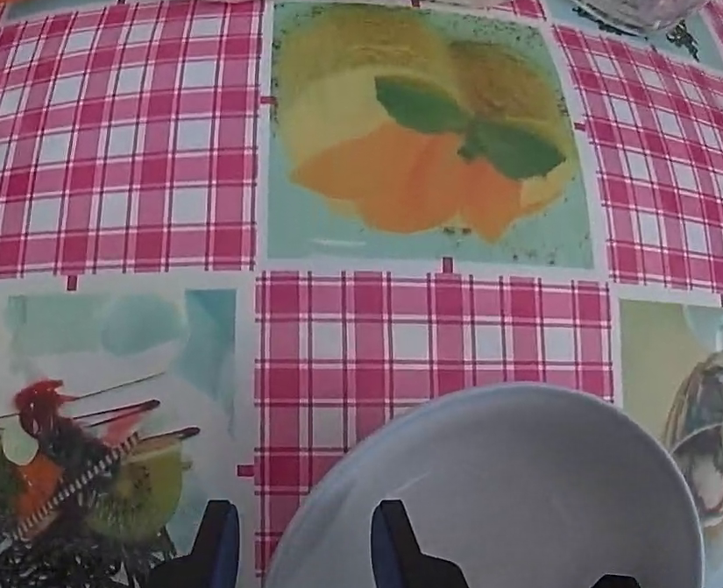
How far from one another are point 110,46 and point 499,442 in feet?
0.644

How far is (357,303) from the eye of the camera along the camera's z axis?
0.550 feet

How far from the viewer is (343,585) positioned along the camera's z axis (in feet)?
0.380

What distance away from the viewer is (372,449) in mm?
105

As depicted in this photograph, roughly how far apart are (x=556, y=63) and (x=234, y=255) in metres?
0.155

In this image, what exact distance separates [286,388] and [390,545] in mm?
73

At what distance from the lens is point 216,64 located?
0.182 meters

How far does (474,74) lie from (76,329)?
170 mm

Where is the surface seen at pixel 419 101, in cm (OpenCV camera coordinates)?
(2.2, -7.0, 18.7)

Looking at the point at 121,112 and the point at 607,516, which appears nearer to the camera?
the point at 607,516

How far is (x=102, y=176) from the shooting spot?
6.62 inches

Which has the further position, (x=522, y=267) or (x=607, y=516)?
(x=522, y=267)

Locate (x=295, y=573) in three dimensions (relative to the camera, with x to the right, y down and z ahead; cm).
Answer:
(-1.3, 5.7, 9.9)

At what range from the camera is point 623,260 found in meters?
0.183

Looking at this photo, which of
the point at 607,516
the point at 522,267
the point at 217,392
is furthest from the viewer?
the point at 522,267

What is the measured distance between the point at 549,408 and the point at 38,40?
9.15 inches

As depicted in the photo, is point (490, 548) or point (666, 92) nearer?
point (490, 548)

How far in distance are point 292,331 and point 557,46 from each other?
0.551 ft

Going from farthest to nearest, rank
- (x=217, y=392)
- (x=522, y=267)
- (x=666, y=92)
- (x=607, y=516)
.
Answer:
(x=666, y=92)
(x=522, y=267)
(x=217, y=392)
(x=607, y=516)

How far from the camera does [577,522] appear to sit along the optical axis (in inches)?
4.97

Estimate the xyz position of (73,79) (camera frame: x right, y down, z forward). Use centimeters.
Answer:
(-10.7, -8.8, 17.6)

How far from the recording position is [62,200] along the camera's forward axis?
6.48 inches

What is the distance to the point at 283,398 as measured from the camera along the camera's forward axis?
0.158 meters
